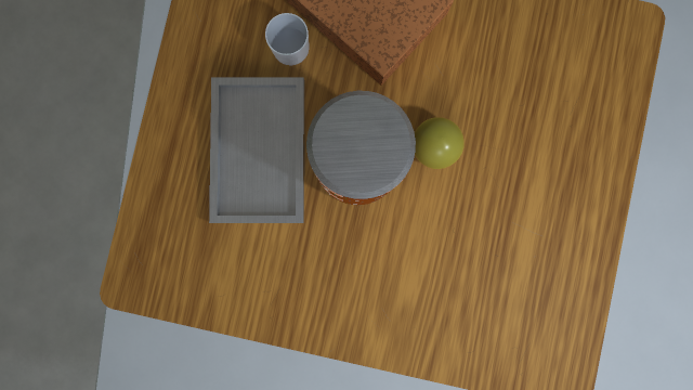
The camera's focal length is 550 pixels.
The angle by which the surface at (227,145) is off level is 0 degrees.
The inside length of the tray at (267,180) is 11.1 cm.
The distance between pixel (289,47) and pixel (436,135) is 15.2 cm.
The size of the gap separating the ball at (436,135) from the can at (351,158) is 0.9 cm.
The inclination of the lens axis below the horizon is 87 degrees.
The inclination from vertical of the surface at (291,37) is 90 degrees.
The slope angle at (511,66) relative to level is 0 degrees.
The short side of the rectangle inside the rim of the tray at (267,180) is 6.6 cm.
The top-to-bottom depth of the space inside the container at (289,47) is 2.8 cm.
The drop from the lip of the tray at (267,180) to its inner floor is 0.8 cm.
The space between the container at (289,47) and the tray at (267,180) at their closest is 1.4 cm.
